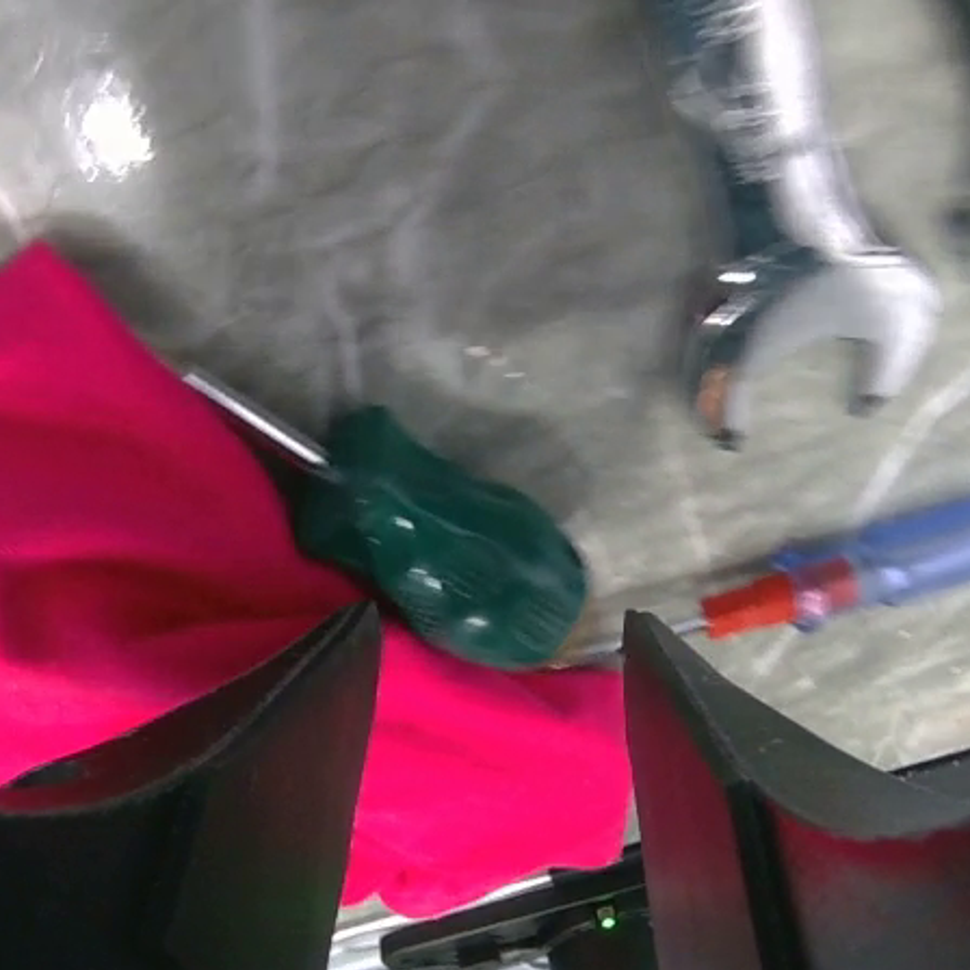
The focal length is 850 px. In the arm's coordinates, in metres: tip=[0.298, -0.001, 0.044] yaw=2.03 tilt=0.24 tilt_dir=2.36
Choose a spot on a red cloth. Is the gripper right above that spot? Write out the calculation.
Red cloth: pixel (72, 561)
Spot straight below the gripper: (494, 603)
Gap right in the picture ≈ -0.058 m
Gap up in the picture ≈ 0.036 m
Picture right, in the arm's axes = (cos(yaw), sin(yaw)) = (cos(2.03), sin(2.03)) = (-0.443, 0.896)
Picture up, in the arm's axes = (-sin(yaw), cos(yaw)) = (-0.896, -0.443)
Move = gap right * picture right + gap up * picture up = -0.058 * (-0.443, 0.896) + 0.036 * (-0.896, -0.443) = (-0.007, -0.068) m
Target = tip + move = (0.298, -0.001) + (-0.007, -0.068) = (0.291, -0.069) m
Distance to move = sqrt((-0.007)^2 + (-0.068)^2) = 0.068 m
Lined up (within 0.02 m)? 0.068 >= 0.02, so no
